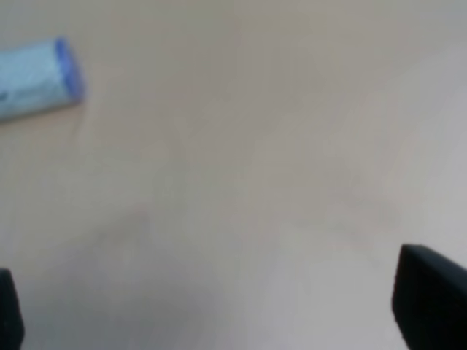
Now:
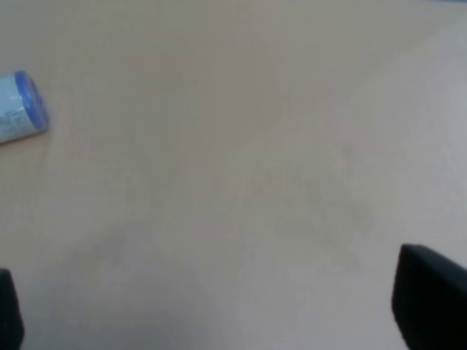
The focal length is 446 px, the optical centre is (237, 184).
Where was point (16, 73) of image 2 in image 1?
[56, 41]
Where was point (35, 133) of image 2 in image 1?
[69, 104]
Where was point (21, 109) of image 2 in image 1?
[57, 78]
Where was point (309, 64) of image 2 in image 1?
[353, 54]
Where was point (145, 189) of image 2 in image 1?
[174, 170]
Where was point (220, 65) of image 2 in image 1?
[259, 48]
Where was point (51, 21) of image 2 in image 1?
out of view
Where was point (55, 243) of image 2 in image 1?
[81, 216]
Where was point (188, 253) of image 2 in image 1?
[212, 239]
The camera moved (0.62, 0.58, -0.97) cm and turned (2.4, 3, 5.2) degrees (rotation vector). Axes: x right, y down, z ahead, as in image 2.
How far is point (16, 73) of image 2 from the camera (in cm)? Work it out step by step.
Same point in image 1: (56, 41)
Lens distortion: small
With the camera's turn undone = (56, 41) rotated by (-2.4, -3, -5.2) degrees = (19, 76)
Disparity in x = 19 - 16 = 3 px, too small to triangulate
Estimated depth ≈ 46.8 cm
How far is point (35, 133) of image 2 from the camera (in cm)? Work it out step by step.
Same point in image 1: (69, 104)
Lens distortion: small
With the camera's turn undone = (69, 104) rotated by (-2.4, -3, -5.2) degrees = (37, 138)
Disparity in y = 138 - 133 = 5 px, too small to triangulate
Estimated depth ≈ 49.0 cm
